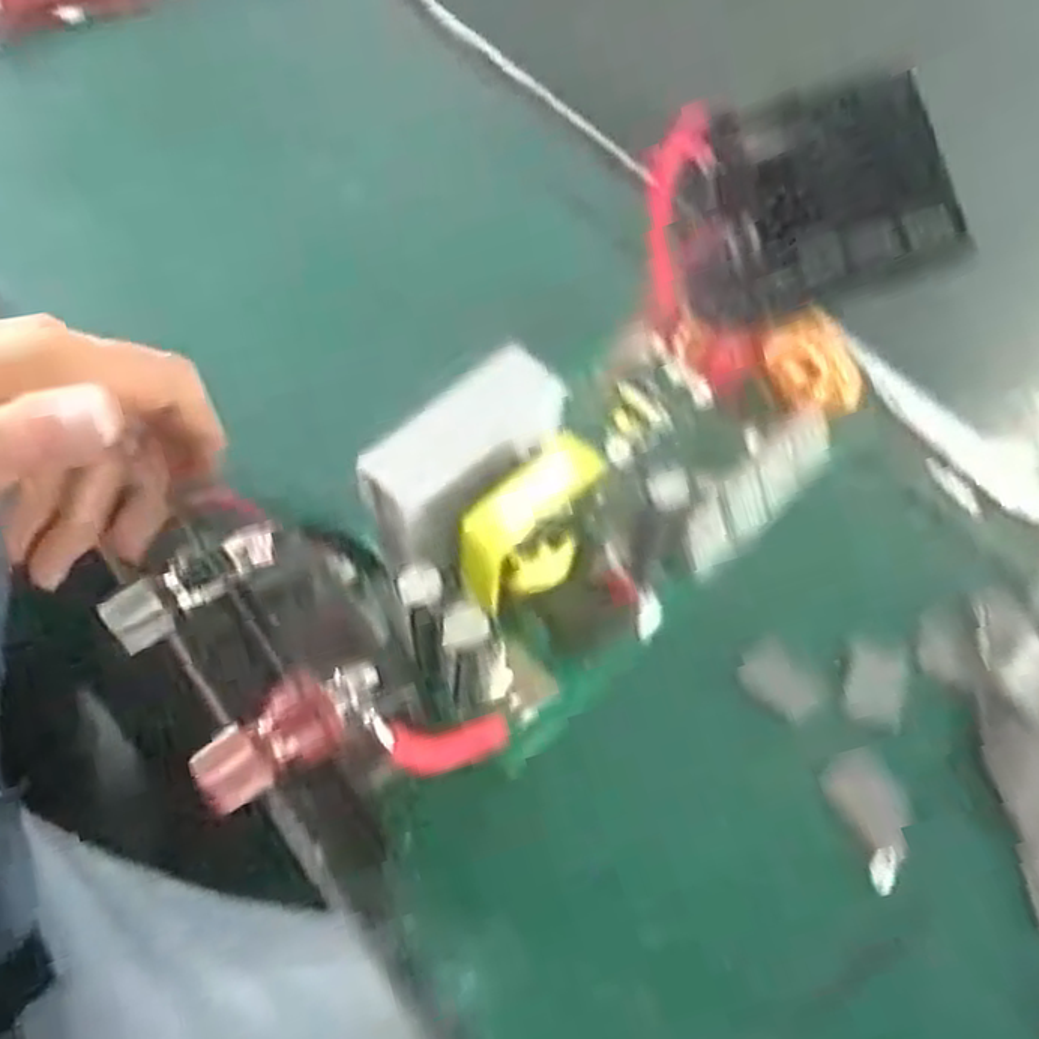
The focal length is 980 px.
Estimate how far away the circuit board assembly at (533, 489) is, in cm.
32.5
